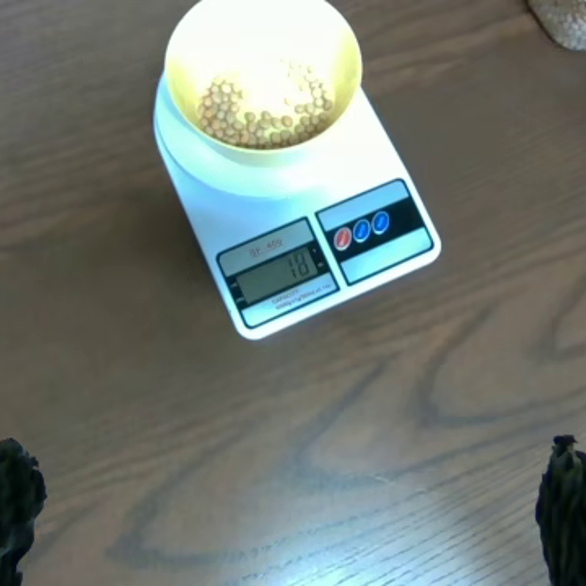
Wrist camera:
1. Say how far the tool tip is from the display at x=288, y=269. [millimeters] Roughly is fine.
Roughly 263 millimeters
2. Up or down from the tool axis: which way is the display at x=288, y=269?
Down
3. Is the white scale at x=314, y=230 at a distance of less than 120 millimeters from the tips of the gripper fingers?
Nope
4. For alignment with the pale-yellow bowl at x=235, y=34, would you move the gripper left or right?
Left
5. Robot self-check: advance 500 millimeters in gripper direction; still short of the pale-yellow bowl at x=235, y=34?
Nope
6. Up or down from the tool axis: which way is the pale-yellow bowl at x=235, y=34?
Up
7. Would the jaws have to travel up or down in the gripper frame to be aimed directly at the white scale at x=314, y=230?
Down
